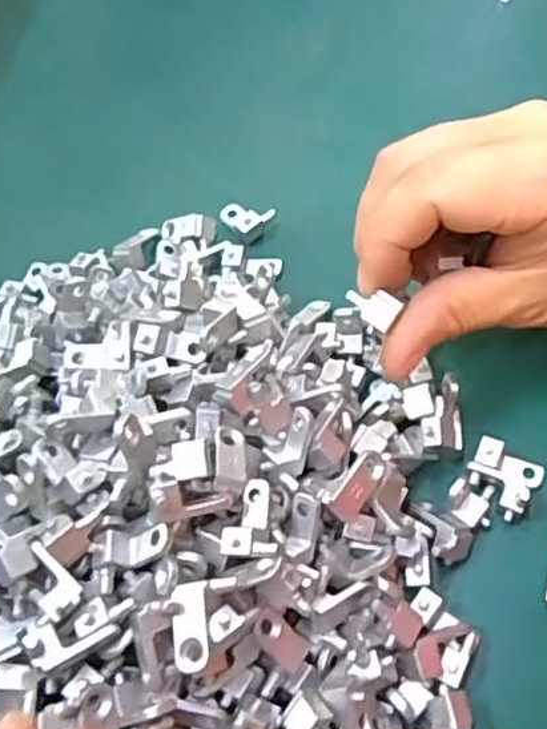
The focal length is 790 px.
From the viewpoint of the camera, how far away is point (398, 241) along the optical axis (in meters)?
0.229

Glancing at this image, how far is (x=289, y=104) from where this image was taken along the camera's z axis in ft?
1.227

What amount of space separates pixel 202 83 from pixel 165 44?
0.036 metres

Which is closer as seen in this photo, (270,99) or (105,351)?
(105,351)

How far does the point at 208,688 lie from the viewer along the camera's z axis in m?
0.231

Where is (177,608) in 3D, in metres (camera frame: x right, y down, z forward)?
(-0.025, 0.066, 0.220)

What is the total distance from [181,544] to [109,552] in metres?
0.020

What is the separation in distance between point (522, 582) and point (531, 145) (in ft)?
0.455

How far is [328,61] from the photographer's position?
0.378 meters

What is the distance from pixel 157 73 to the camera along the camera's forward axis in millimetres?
406

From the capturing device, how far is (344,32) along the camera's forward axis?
383 mm

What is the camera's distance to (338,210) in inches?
13.00

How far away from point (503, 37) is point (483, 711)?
0.294 meters

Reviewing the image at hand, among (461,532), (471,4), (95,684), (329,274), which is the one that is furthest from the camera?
(471,4)

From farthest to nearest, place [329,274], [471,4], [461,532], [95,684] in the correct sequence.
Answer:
1. [471,4]
2. [329,274]
3. [461,532]
4. [95,684]

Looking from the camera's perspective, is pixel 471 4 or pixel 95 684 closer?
pixel 95 684

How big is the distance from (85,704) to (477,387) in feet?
0.533

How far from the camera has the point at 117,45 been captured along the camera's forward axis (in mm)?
418

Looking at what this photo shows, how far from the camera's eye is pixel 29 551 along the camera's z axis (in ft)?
0.751

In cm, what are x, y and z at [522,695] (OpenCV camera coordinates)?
(7.7, 10.2, 24.2)

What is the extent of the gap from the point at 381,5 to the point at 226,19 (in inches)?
3.23

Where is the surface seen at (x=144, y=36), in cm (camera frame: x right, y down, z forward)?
(-6.7, -17.2, 41.6)

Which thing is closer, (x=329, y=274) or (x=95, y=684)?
(x=95, y=684)
